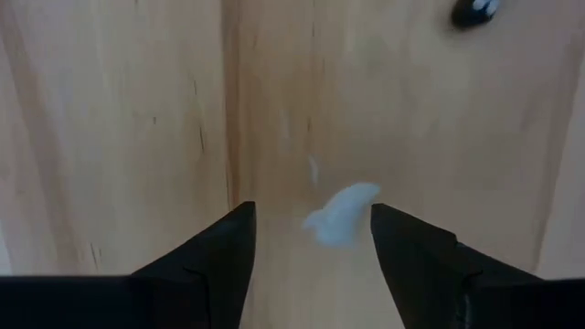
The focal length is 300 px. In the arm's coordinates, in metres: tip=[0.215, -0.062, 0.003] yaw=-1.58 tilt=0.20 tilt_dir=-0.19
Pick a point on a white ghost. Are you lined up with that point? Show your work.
White ghost: at (334, 219)
Spot straight below the gripper: (317, 206)
Offset right in the image ≈ 0.007 m
Offset up in the image ≈ -0.006 m
Image right, in the arm's axes = (cos(yaw), sin(yaw)) = (cos(-1.58), sin(-1.58)) = (-0.009, -1.000)
Image up, in the arm's axes = (-sin(yaw), cos(yaw)) = (1.000, -0.009)
Move = offset right × image right + offset up × image up = 0.007 × (-0.009, -1.000) + (-0.006) × (1.000, -0.009) = (-0.006, -0.007) m
New position = tip + move = (0.215, -0.062) + (-0.006, -0.007) = (0.209, -0.069) m
Distance to move = √((-0.006)² + (-0.007)²) = 0.009 m
Lined up (within 0.02 m)? 0.009 < 0.02, so yes
